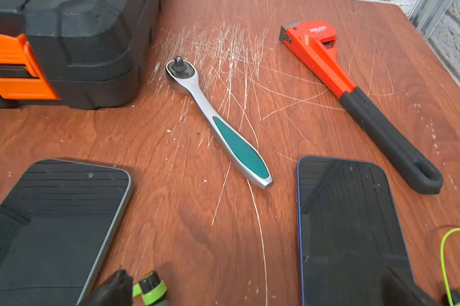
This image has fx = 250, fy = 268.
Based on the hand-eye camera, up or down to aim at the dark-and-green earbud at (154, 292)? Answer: Down, in its own frame.
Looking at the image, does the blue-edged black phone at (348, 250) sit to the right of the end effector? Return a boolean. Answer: True
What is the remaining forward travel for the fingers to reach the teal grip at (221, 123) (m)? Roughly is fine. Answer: That'd be 0.13 m.
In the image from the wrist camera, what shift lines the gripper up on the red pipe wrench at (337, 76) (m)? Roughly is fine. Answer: Shift it 0.08 m right and 0.03 m up.
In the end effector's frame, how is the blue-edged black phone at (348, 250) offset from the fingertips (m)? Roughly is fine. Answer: It's 0.06 m right, 0.04 m down and 0.05 m forward in the gripper's frame.
